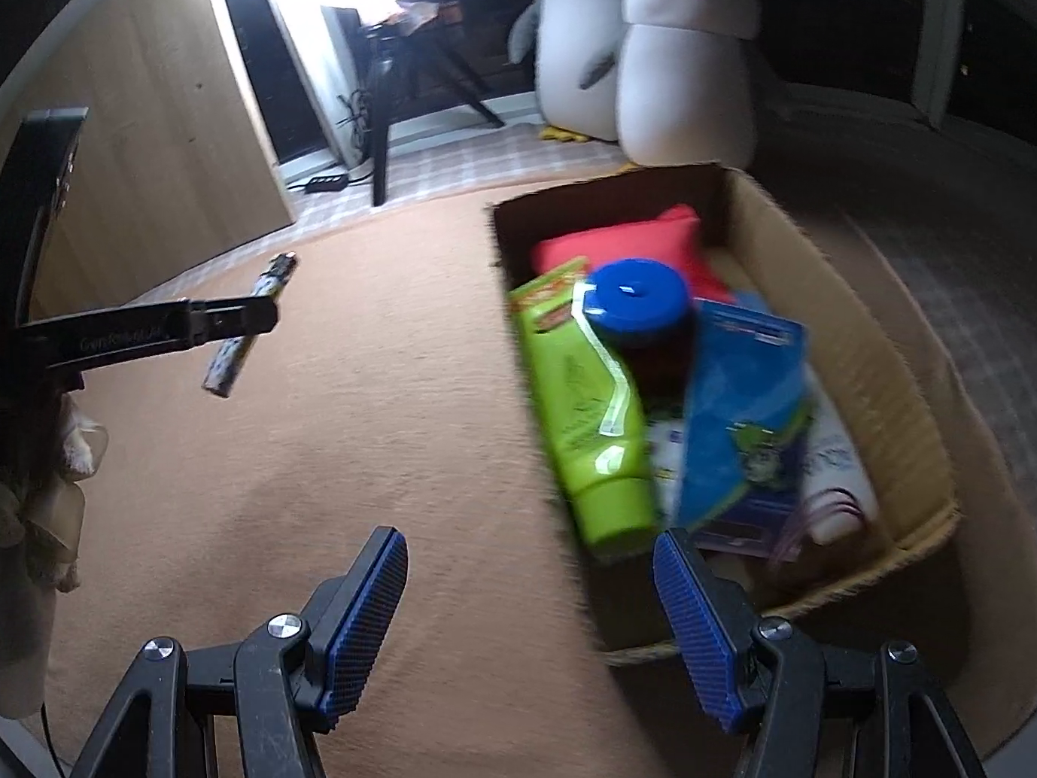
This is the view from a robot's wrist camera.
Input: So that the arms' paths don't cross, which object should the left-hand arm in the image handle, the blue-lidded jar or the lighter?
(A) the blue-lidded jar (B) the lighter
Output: (B)
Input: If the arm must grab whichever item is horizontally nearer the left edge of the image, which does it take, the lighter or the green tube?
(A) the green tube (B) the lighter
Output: (B)
